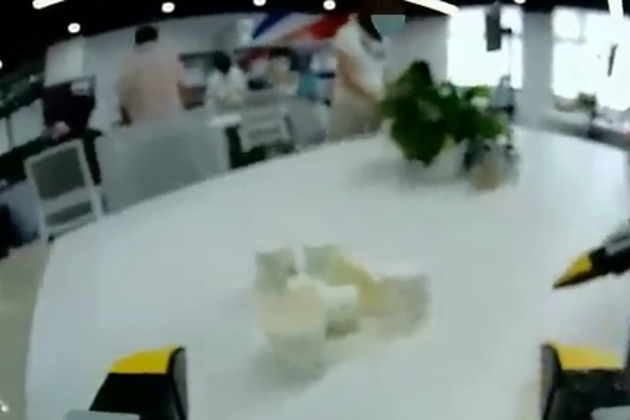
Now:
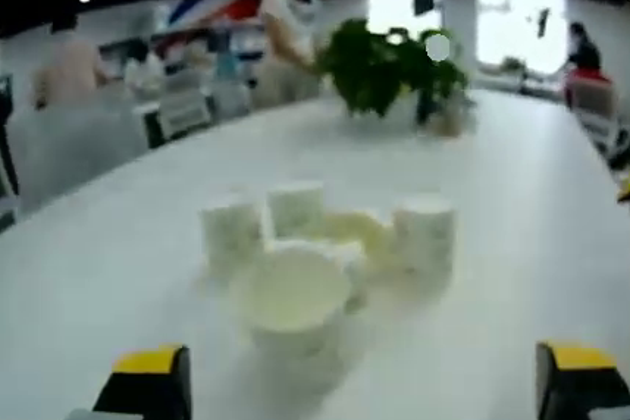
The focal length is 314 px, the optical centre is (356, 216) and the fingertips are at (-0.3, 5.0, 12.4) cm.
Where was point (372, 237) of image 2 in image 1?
[365, 285]
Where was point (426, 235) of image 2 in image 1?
[398, 293]
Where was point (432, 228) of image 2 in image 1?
[401, 290]
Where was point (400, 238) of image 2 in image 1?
[384, 290]
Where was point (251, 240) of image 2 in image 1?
[286, 273]
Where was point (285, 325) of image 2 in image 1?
[284, 333]
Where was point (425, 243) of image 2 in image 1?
[398, 297]
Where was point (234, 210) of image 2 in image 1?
[275, 251]
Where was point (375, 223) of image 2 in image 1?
[369, 277]
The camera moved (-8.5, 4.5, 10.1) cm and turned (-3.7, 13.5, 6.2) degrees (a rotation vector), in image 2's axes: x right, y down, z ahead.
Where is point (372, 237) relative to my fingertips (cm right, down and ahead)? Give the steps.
Match in image 1: (365, 285)
Lens distortion: small
Without the rotation = (365, 285) rotated by (3.7, -13.5, -6.2) degrees = (297, 268)
Shift in x = 297 - 372 = -75 px
Pixels from centre = 297 - 356 = -59 px
Depth = (focal length · move right - pixels from centre · move ahead) / shift = (314 · (-8.5) - (-59) · 10.1) / (-75) = (-2669 - (-595.9)) / (-75) = -2073.1 / (-75) = 27.6 cm
Right of the camera = (x - centre x) · depth / focal length = (372 - 356) · 27.6 / 314 = 1.4 cm
Down from the camera = (y - centre y) · depth / focal length = (237 - 216) · 27.6 / 314 = 1.8 cm
Offset = (right, down, depth) - fingertips = (1.4, 1.8, 27.6) - (-0.3, 5.0, 12.4) = (1.7, -3.2, 15.2) cm
If I closed now, would that point be between the fingertips? no
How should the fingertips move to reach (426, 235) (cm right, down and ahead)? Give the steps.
Match in image 1: (398, 293)
Lens distortion: small
Without the rotation = (398, 293) rotated by (3.7, -13.5, -6.2) degrees = (331, 270)
Shift in x = 331 - 426 = -95 px
Pixels from centre = 331 - 356 = -25 px
Depth = (focal length · move right - pixels from centre · move ahead) / shift = (314 · (-8.5) - (-25) · 10.1) / (-95) = (-2669 - (-252.5)) / (-95) = -2416.5 / (-95) = 25.4 cm
Right of the camera = (x - centre x) · depth / focal length = (426 - 356) · 25.4 / 314 = 5.7 cm
Down from the camera = (y - centre y) · depth / focal length = (235 - 216) · 25.4 / 314 = 1.5 cm
Offset = (right, down, depth) - fingertips = (5.7, 1.5, 25.4) - (-0.3, 5.0, 12.4) = (6.0, -3.5, 13.0) cm
If I closed now, would that point be between the fingertips? no
